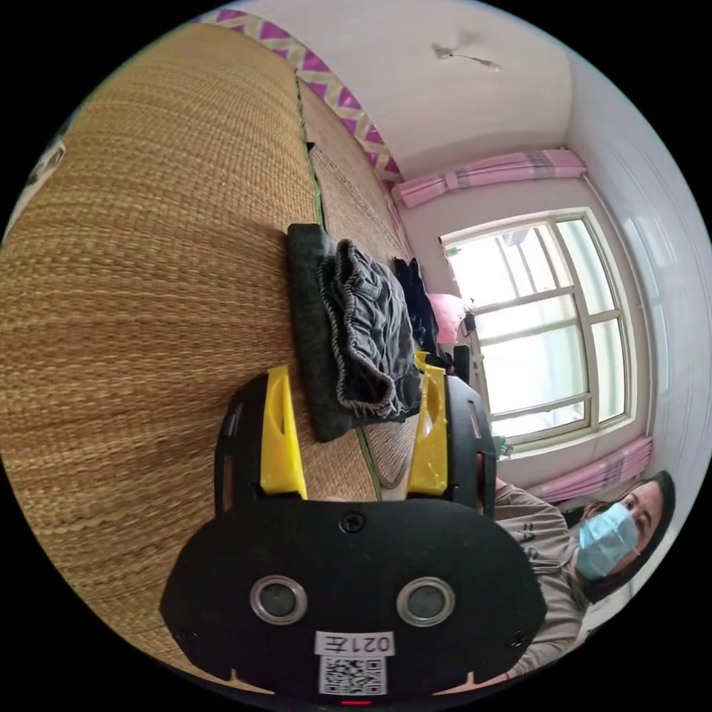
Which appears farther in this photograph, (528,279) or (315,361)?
(528,279)

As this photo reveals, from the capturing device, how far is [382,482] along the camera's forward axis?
331mm

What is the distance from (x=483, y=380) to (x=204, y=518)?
237.8 centimetres

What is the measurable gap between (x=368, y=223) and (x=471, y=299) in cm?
182.4

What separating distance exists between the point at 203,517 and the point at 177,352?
122 mm

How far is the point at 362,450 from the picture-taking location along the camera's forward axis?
300mm

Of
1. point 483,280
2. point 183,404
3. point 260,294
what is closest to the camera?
point 183,404

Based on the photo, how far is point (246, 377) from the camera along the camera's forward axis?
167 millimetres

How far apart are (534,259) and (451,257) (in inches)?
39.43

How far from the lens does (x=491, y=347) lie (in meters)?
1.976

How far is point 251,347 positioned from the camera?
18.0 cm

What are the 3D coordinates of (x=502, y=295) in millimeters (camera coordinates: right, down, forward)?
(1590, -666, 1889)

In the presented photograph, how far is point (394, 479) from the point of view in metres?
0.378

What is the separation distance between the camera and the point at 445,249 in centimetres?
194.7

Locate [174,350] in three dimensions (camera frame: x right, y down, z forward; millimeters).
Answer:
(-130, -5, 116)

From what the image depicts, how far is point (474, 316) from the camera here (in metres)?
2.028

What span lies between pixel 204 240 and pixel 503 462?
2.767 meters

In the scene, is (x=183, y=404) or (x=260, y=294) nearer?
(x=183, y=404)

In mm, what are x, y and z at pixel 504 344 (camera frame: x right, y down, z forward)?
(1598, -138, 1908)

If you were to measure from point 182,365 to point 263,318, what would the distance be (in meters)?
0.097

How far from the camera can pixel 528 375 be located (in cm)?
178.5

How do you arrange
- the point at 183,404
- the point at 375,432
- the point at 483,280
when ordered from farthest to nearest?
the point at 483,280 → the point at 375,432 → the point at 183,404
